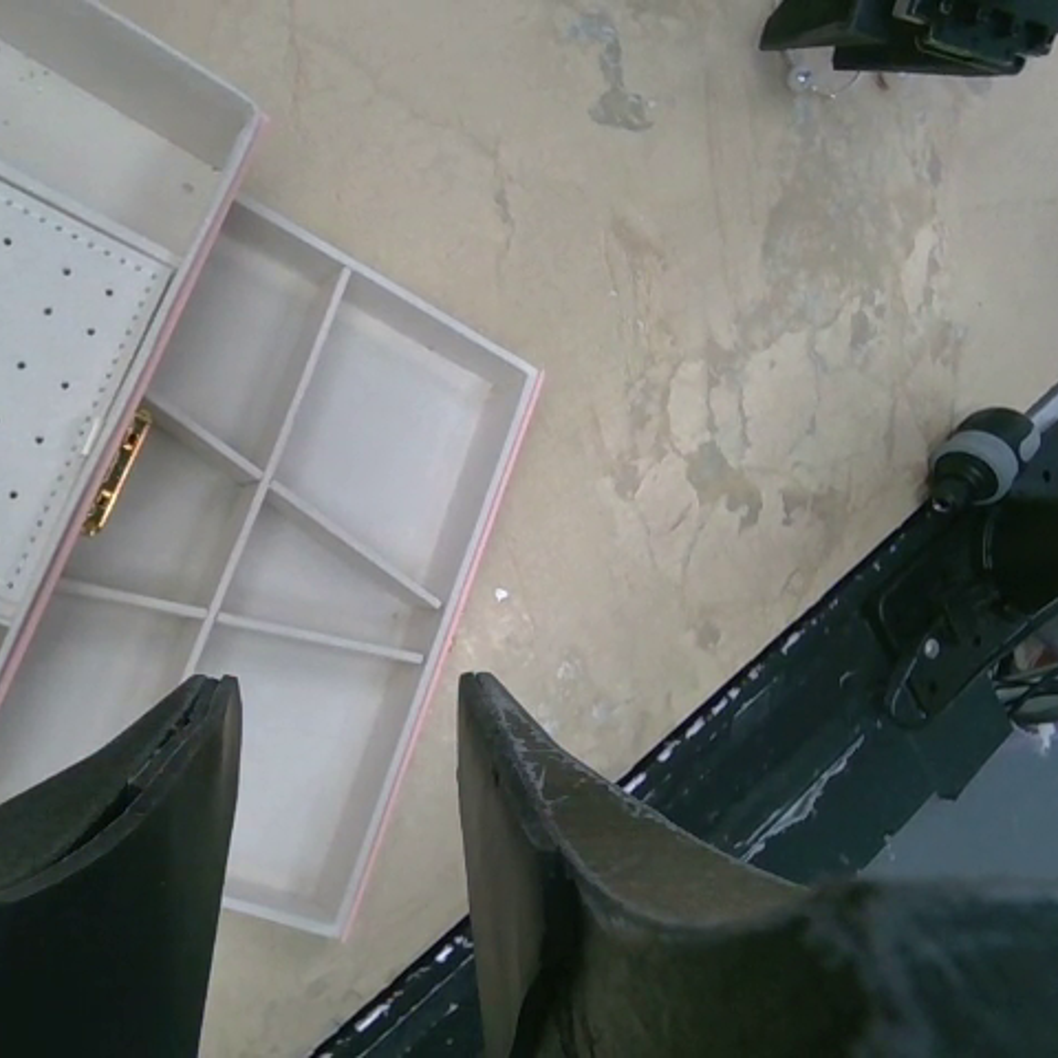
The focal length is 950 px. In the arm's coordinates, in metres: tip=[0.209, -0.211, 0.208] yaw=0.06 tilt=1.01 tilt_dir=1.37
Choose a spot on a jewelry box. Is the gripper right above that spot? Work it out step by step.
Jewelry box: pixel (417, 430)
Where the gripper would land: (154, 674)
Gap right in the image ≈ 0.096 m
Gap up in the image ≈ 0.092 m
Image right, in the arm's axes = (cos(yaw), sin(yaw)) = (cos(0.06), sin(0.06)) = (0.998, 0.060)
Image up, in the arm's axes = (-sin(yaw), cos(yaw)) = (-0.060, 0.998)
Move = gap right · image right + gap up · image up = 0.096 · (0.998, 0.060) + 0.092 · (-0.060, 0.998) = (0.090, 0.098) m
Goal = tip + move = (0.209, -0.211) + (0.090, 0.098) = (0.299, -0.113) m
Length of the move = √(0.090² + 0.098²) = 0.133 m
Lined up (within 0.02 m)? 0.133 ≥ 0.02, so no
